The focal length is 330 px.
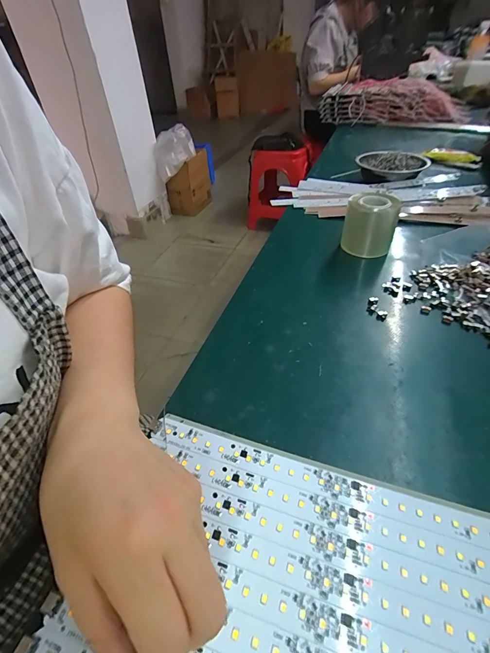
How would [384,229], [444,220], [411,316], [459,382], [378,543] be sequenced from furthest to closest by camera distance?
[444,220] → [384,229] → [411,316] → [459,382] → [378,543]

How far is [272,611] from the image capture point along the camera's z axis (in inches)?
6.58

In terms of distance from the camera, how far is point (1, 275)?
16.3 centimetres

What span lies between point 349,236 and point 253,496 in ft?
1.100

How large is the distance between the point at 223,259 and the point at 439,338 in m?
1.510

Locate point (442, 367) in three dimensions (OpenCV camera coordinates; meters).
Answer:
(0.177, 0.036, 0.292)

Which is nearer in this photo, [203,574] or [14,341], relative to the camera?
[203,574]

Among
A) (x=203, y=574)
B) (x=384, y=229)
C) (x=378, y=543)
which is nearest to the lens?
(x=203, y=574)

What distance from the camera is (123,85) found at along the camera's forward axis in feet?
5.487

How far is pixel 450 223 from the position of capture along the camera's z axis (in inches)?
18.77

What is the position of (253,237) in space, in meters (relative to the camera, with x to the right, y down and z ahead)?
(0.049, -0.481, 1.765)

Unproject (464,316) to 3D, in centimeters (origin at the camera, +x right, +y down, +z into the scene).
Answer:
(22.6, -1.1, 33.4)

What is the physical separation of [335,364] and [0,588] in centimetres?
28.5

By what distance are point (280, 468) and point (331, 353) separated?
4.97 inches

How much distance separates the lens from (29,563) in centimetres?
21.6

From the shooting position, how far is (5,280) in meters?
0.165

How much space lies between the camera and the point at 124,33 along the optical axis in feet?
5.146

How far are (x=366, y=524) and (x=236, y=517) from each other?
7.9 cm

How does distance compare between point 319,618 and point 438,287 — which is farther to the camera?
point 438,287

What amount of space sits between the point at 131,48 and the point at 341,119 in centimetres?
132.0

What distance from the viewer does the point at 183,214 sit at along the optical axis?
205.8 centimetres

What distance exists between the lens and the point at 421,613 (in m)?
0.167

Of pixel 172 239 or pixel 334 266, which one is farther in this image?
pixel 172 239
